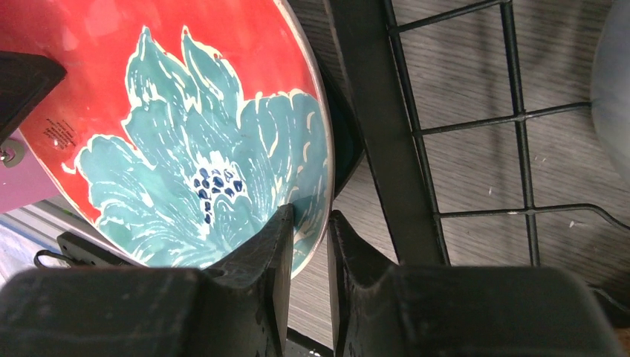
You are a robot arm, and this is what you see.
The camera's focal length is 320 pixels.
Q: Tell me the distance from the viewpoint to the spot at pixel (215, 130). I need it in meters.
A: 0.153 m.
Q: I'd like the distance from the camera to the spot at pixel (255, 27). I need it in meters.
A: Approximately 0.115 m.
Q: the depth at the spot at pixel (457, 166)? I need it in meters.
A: That's 0.143 m.
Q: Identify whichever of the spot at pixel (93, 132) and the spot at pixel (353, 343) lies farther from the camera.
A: The spot at pixel (93, 132) is the more distant one.
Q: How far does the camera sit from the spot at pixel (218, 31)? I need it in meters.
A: Estimated at 0.125 m.
